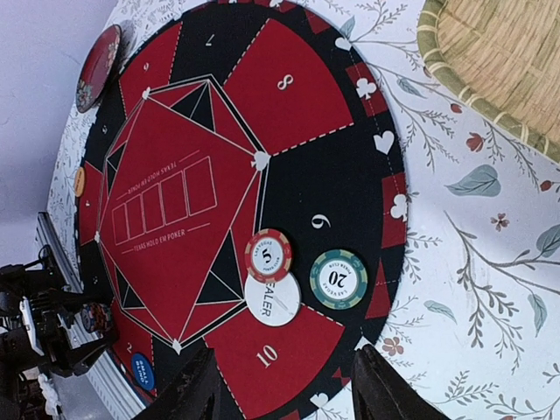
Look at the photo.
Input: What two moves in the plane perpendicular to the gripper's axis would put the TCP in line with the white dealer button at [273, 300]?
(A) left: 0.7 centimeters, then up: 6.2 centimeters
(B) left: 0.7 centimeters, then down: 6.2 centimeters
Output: B
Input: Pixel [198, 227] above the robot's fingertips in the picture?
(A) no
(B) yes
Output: B
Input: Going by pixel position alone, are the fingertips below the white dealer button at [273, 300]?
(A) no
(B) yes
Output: B
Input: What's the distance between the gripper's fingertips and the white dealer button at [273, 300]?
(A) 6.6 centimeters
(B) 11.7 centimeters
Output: B
